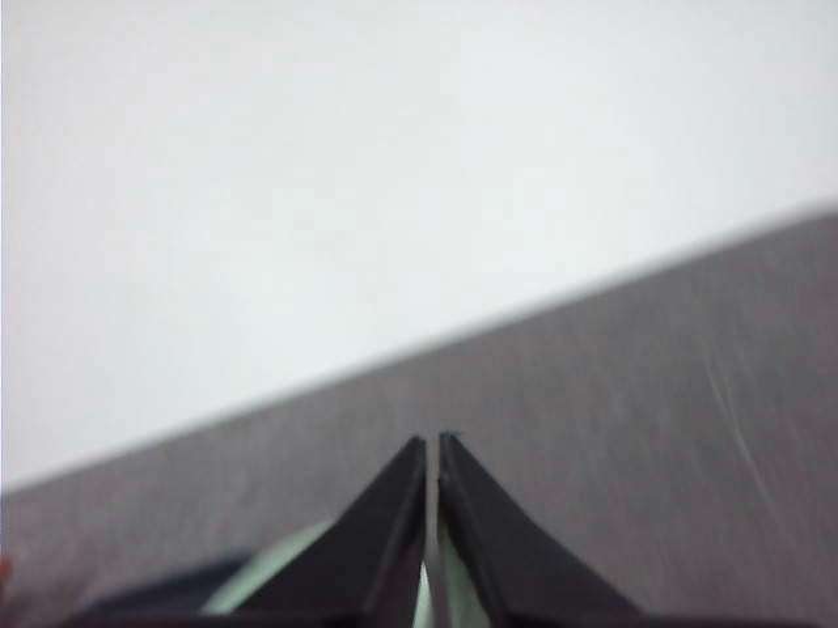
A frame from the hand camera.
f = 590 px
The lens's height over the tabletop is 244 millimeters.
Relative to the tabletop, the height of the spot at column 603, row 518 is 0 millimeters.
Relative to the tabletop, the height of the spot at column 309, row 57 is 347 millimeters.
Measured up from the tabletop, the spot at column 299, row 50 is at 356 millimeters.
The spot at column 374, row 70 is 313 millimeters above the tabletop.
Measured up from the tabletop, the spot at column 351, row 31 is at 355 millimeters.
